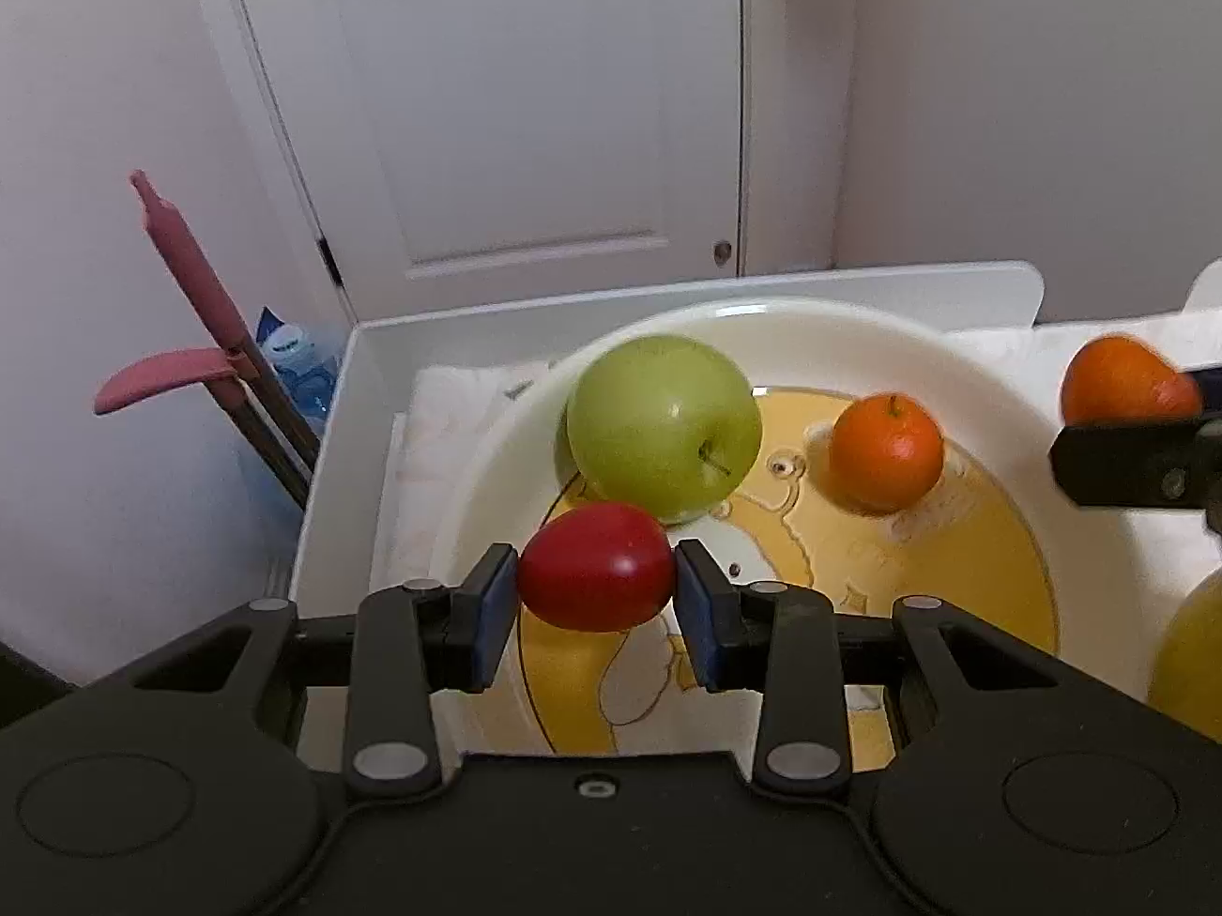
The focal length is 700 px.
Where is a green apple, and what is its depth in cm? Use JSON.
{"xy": [662, 417], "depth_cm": 18.1}
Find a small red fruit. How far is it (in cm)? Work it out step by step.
Position in the image: (594, 570)
Edges: (596, 503), (596, 632)
Span in pixels = 632 - 503 = 129 px
Actual span ≈ 2.7 cm
Distance = focal length * actual span / span in pixels = 700 * 2.7 / 129 = 14.7 cm
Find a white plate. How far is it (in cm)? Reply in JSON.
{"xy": [818, 345], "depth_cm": 23.3}
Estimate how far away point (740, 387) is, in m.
0.192
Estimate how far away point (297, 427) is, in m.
0.426
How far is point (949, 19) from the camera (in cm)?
68.1
